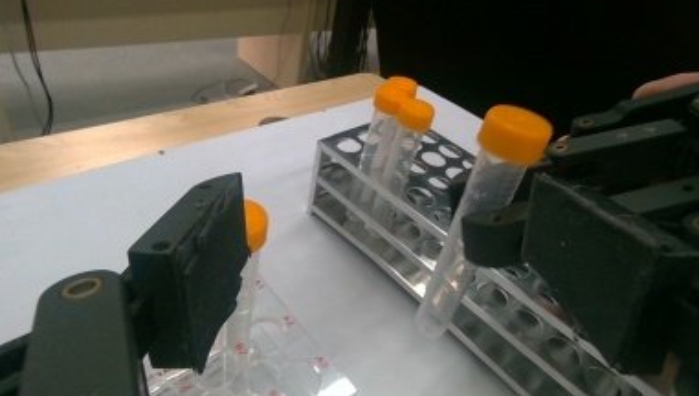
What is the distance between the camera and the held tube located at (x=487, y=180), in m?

0.134 metres

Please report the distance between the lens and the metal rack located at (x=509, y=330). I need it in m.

0.227 metres

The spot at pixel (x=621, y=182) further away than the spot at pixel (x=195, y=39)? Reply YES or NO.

NO

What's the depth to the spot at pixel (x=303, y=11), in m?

1.727 metres

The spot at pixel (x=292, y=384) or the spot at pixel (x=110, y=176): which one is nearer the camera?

The spot at pixel (x=292, y=384)

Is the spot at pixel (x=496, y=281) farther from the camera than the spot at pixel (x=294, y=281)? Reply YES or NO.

NO

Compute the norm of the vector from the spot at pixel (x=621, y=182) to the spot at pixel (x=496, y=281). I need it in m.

0.084 metres

